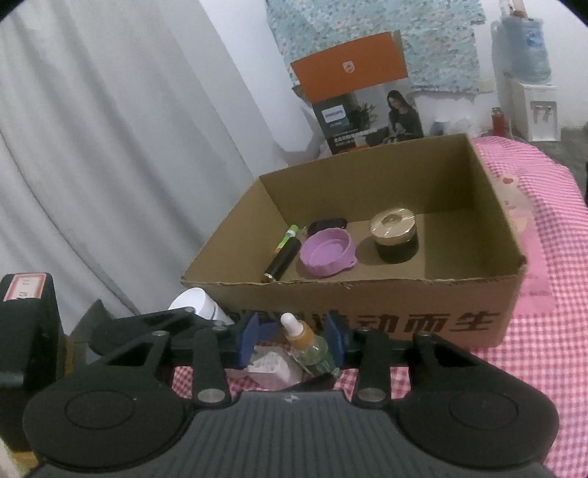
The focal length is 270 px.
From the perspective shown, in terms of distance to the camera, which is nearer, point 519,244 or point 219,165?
point 519,244

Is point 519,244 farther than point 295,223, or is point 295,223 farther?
point 295,223

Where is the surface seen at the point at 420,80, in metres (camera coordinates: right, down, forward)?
(0.769, -1.023, 1.290)

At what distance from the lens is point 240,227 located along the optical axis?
355 millimetres

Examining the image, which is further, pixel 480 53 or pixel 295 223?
pixel 480 53

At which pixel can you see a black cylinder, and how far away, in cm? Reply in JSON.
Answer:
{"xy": [283, 263], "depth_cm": 38.0}

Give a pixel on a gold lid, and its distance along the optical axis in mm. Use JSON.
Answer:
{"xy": [395, 235], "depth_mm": 283}

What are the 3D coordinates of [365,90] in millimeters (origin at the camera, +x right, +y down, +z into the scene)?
(293, -645, 943)

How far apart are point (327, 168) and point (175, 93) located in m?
1.205

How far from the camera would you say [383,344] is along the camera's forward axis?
0.082 metres

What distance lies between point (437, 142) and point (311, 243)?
214 mm

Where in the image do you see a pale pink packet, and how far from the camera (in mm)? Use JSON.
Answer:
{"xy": [274, 366], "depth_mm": 223}

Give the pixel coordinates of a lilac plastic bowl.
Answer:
[327,256]

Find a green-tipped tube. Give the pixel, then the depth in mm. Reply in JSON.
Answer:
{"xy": [288, 234], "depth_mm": 426}

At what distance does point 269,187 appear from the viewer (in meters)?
0.411

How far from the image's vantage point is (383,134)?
1.056 m

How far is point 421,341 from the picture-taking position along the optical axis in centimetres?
8.0

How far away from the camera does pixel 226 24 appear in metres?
1.050

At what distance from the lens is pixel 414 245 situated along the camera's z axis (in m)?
0.296

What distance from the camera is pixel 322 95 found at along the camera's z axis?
998mm

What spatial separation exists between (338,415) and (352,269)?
0.286 meters

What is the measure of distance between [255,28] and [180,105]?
2.359 ft
